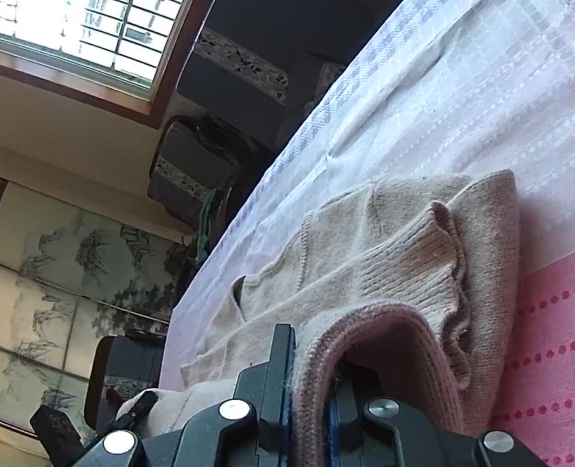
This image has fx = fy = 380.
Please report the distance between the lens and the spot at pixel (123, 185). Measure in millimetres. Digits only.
2107
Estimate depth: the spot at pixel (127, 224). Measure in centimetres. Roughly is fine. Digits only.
213
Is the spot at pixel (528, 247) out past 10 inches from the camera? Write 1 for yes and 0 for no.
0
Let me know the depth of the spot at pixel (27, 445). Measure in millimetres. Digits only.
1520
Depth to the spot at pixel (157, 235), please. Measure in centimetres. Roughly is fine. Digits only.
220
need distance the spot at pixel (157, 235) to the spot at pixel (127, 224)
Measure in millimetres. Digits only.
196
